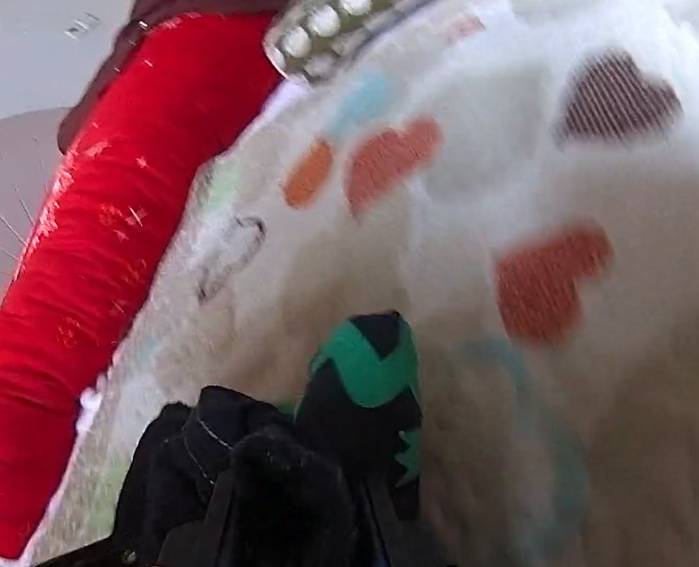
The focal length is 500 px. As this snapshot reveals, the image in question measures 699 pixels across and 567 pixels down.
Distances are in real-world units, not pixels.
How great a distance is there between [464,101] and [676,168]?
178 millimetres

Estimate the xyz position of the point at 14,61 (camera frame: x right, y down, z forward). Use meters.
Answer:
(-1.249, -0.927, 1.490)

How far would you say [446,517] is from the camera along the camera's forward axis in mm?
163

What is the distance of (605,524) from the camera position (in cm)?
12.3

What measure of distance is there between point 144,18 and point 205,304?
2.125 ft

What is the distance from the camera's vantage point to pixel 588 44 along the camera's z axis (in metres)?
0.26

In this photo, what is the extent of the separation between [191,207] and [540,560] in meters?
0.67

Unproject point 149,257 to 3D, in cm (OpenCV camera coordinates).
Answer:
(-27.3, -4.1, 65.3)

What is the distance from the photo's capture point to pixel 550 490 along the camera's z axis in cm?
14.3

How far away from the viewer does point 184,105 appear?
698mm

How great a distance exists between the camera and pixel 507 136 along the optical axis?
27.2 centimetres

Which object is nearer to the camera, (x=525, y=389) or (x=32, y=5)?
(x=525, y=389)

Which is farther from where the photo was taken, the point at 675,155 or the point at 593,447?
the point at 675,155

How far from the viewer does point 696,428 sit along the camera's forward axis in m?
0.12

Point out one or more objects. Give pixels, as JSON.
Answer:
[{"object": "pants", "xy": [280, 493]}]

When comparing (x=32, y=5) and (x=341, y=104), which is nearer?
(x=341, y=104)

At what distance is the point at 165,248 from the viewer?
2.229 ft

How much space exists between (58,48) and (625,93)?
2.13m
